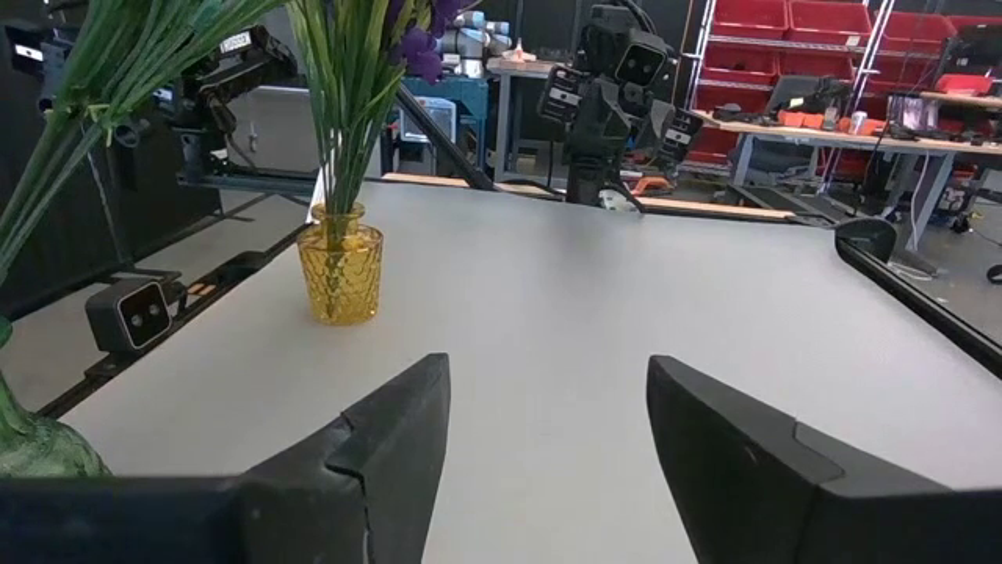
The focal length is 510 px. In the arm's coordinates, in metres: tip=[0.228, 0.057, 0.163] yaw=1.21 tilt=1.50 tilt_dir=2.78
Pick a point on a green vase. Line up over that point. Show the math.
Green vase: at (47, 451)
Going straight down, the gripper lands: below the picture
Gap right in the picture: about -0.191 m
Gap up in the picture: about 0.062 m
Picture right, in the arm's axes = (cos(yaw), sin(yaw)) = (cos(1.21), sin(1.21)) = (0.353, 0.936)
Picture up, in the arm's axes = (-sin(yaw), cos(yaw)) = (-0.936, 0.353)
Move = gap right * picture right + gap up * picture up = -0.191 * (0.353, 0.936) + 0.062 * (-0.936, 0.353) = (-0.125, -0.157) m
Target = tip + move = (0.228, 0.057) + (-0.125, -0.157) = (0.103, -0.100) m
Distance to move = sqrt((-0.125)^2 + (-0.157)^2) = 0.201 m
Lined up to begin with (within 0.02 m)? 0.201 >= 0.02, so no
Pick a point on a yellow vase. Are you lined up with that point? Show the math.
Yellow vase: at (338, 243)
Going straight down, the gripper lands: below the picture
Gap right in the picture: about -0.150 m
Gap up in the picture: about 0.316 m
Picture right, in the arm's axes = (cos(yaw), sin(yaw)) = (cos(1.21), sin(1.21)) = (0.353, 0.936)
Picture up, in the arm's axes = (-sin(yaw), cos(yaw)) = (-0.936, 0.353)
Move = gap right * picture right + gap up * picture up = -0.150 * (0.353, 0.936) + 0.316 * (-0.936, 0.353) = (-0.349, -0.029) m
Target = tip + move = (0.228, 0.057) + (-0.349, -0.029) = (-0.121, 0.028) m
Distance to move = sqrt((-0.349)^2 + (-0.029)^2) = 0.350 m
Lined up (within 0.02 m)? 0.350 >= 0.02, so no
